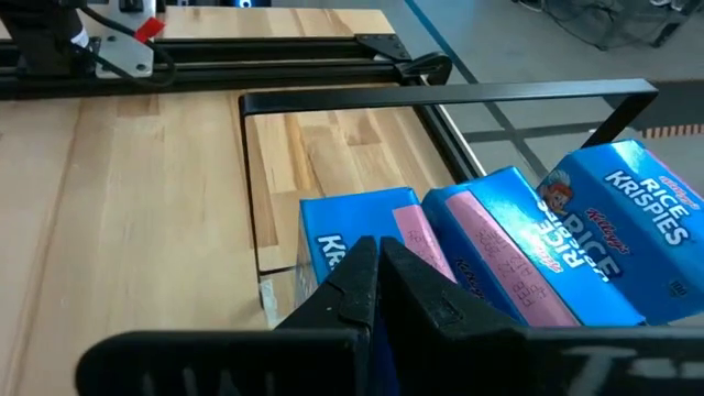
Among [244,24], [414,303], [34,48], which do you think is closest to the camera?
[414,303]

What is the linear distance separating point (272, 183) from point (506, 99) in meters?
0.23

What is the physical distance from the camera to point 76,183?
29.5cm

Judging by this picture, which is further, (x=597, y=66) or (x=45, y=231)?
(x=597, y=66)

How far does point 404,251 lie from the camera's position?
0.09 m

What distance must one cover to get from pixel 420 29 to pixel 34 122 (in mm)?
2380

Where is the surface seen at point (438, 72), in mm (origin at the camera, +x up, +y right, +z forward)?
(157, 112, 451)

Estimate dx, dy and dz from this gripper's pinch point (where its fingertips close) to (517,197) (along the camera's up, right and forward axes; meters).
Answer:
(0.018, 0.051, 0.021)

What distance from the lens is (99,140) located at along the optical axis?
32.5 centimetres

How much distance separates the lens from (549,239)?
0.12 metres

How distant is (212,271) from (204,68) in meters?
0.23

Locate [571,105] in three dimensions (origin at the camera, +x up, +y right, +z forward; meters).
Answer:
(0.528, 1.287, 2.057)

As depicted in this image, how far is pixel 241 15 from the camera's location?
1.601 feet

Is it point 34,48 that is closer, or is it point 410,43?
point 34,48

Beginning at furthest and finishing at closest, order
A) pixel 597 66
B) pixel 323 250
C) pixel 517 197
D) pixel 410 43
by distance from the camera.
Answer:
pixel 597 66
pixel 410 43
pixel 517 197
pixel 323 250

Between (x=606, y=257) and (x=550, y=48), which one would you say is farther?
(x=550, y=48)

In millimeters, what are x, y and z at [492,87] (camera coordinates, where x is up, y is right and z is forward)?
(45, 60, 149)

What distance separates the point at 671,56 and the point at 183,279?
11.831 feet

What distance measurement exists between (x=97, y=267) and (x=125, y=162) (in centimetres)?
10.2

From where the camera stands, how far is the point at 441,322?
6.0cm

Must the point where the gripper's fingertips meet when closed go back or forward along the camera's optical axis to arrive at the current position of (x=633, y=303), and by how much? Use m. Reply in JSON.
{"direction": "forward", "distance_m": 0.034}

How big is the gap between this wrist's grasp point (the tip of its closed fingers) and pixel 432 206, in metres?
0.04

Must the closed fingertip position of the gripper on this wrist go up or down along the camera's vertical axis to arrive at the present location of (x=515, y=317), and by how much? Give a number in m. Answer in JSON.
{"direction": "down", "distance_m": 0.018}

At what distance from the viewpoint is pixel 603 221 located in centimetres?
14.9

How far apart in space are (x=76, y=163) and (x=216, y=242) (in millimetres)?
147

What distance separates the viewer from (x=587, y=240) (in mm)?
158

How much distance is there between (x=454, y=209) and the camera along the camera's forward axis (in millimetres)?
126
